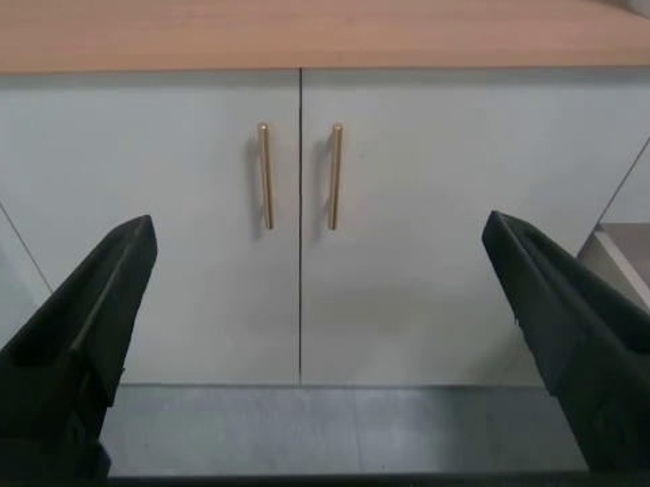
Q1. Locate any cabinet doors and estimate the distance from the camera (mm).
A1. [291, 176], 522 mm

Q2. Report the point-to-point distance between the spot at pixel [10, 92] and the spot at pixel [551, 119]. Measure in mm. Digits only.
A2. 566

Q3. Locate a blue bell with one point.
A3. can't see any blue bell

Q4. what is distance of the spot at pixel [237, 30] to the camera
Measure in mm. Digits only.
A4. 450

